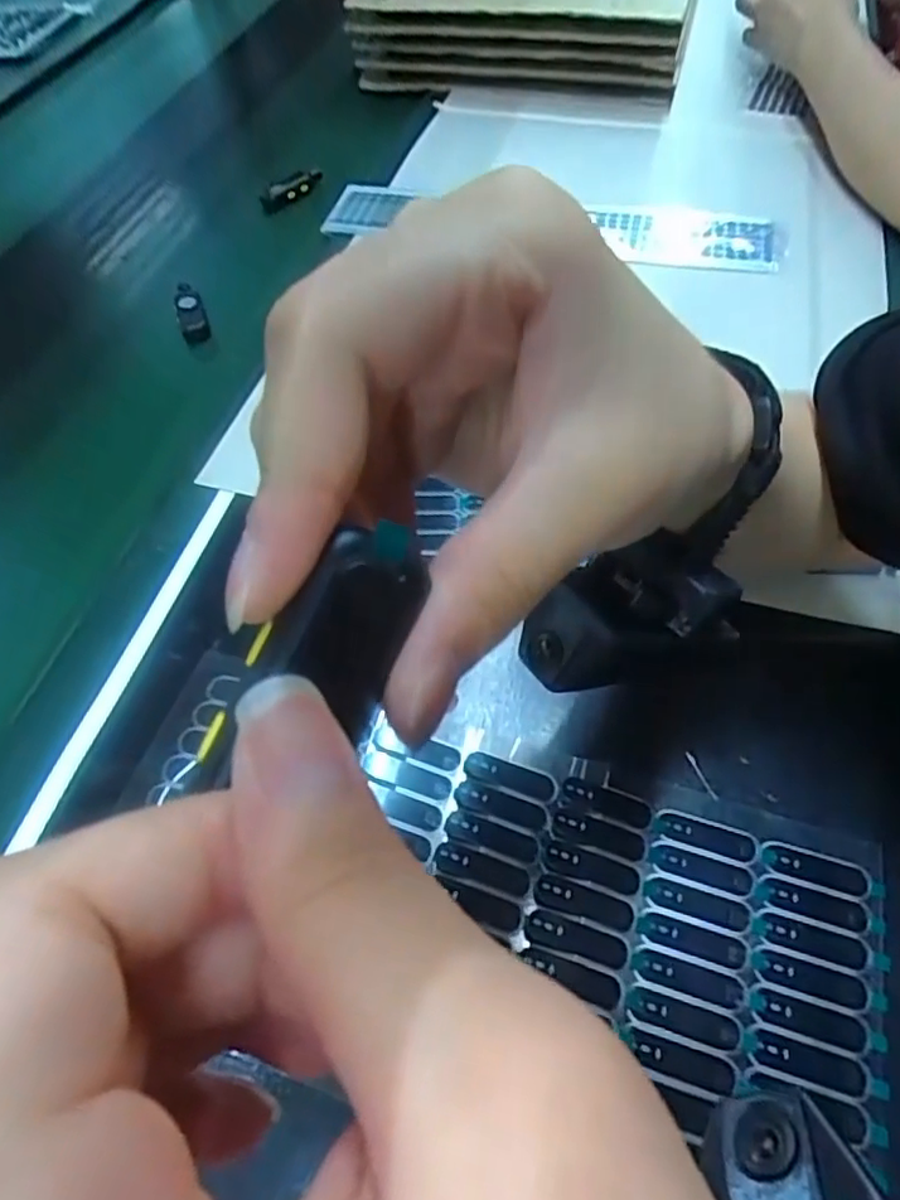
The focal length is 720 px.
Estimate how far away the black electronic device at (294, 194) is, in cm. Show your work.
Edges: (261, 204), (322, 175)
Actual span ≈ 5.5 cm
Span in the image = √((322 - 261)² + (204 - 175)²) = 68 px
Distance = focal length · actual span / span in the image = 720 · 5.5 / 68 = 58.2 cm
